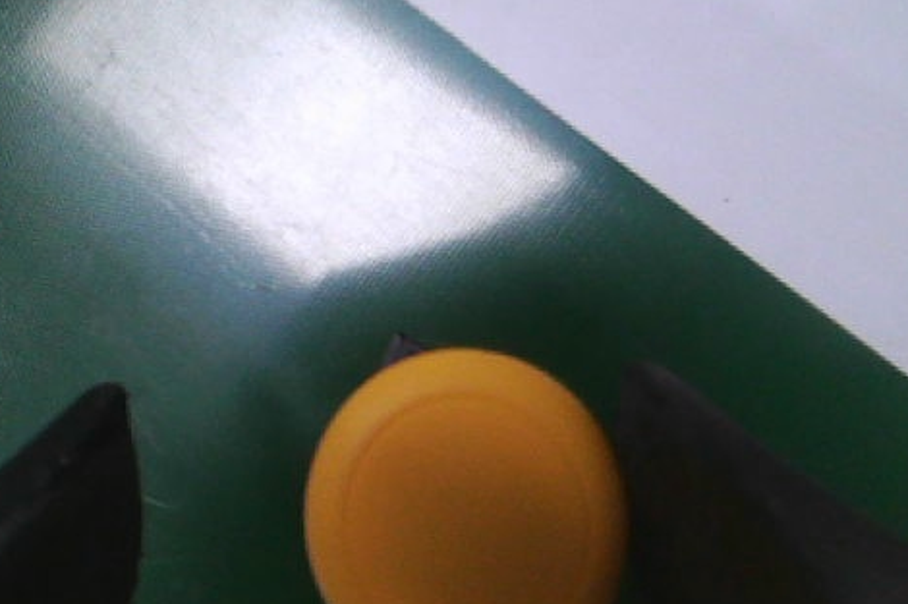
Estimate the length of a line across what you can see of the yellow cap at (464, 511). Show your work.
Actual size ≈ 3.7 cm
Edges: (304, 511), (624, 511)
Apparent size = 624 − 304 = 320 px
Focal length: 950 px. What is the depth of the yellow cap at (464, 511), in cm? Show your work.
Depth = focal length × actual size ÷ apparent size = 950 × 3.7 ÷ 320 = 11.0 cm
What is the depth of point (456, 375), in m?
0.112
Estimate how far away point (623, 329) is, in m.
0.184
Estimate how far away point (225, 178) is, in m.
0.193
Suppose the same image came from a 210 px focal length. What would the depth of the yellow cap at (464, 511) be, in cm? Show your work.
Depth = focal length × actual size ÷ apparent size = 210 × 3.7 ÷ 320 = 2.4 cm
